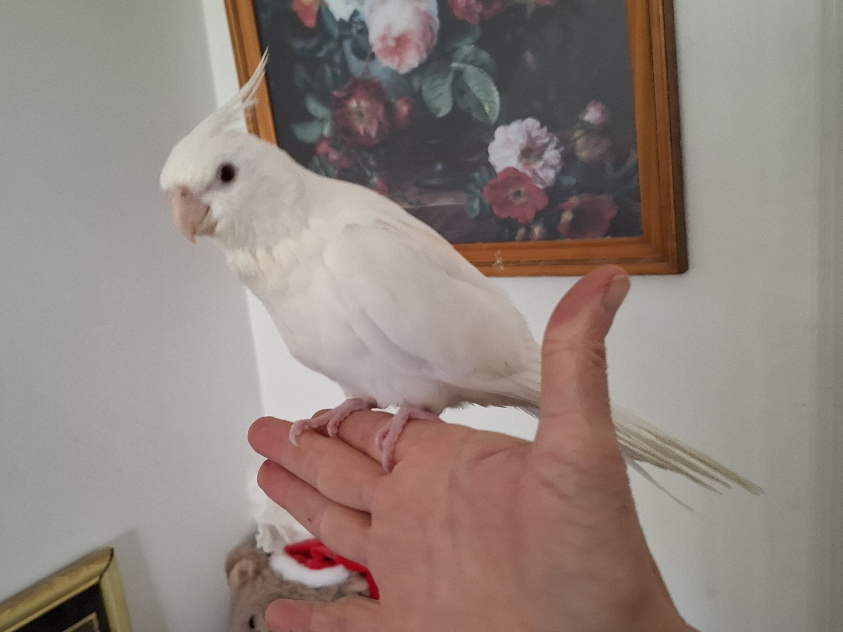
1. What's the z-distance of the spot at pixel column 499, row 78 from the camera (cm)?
39.5
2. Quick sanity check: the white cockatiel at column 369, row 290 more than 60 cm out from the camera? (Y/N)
N
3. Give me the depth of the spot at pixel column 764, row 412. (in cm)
37.1
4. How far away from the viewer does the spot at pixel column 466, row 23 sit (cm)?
39.8
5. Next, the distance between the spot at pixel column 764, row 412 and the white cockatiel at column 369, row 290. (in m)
0.236
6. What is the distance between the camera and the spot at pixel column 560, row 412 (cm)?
21.1
